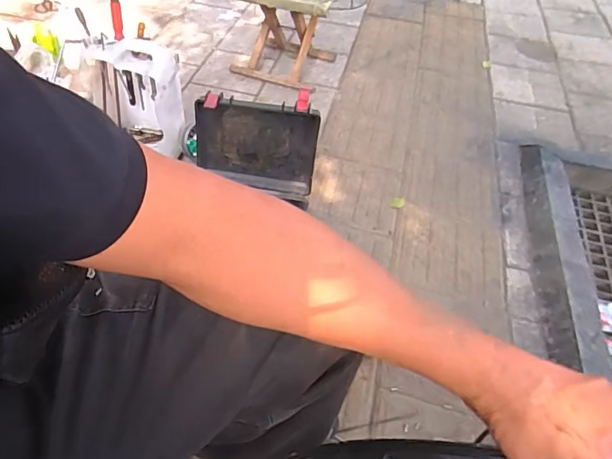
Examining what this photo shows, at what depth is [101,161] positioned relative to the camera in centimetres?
23.9

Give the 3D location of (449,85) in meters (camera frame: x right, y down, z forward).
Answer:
(0.489, -0.502, 1.665)

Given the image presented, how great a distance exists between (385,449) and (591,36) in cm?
204.7

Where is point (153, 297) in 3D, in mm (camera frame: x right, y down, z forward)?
(-148, 66, 444)

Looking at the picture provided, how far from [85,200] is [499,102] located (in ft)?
5.299

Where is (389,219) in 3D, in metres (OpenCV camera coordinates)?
(0.204, -0.026, 1.207)

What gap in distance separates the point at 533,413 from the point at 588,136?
4.743ft

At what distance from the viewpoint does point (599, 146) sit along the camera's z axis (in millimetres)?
1498

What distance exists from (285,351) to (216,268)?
0.172m

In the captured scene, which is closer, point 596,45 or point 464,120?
point 464,120

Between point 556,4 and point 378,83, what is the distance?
109.6 centimetres

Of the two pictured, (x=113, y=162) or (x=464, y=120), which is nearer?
(x=113, y=162)

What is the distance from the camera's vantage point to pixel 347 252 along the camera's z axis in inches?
13.09

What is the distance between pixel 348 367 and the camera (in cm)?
49.0

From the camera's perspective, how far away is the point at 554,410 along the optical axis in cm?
32.1

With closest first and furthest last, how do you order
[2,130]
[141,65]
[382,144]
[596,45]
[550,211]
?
[2,130], [141,65], [550,211], [382,144], [596,45]

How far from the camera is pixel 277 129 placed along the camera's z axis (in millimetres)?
1034

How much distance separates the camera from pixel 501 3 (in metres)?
2.148

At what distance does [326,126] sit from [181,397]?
1153 millimetres

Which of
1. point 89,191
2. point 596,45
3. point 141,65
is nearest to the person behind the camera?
point 89,191

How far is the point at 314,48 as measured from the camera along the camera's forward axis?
5.488 feet

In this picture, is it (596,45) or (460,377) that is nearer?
(460,377)

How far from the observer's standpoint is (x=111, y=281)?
45.9 cm
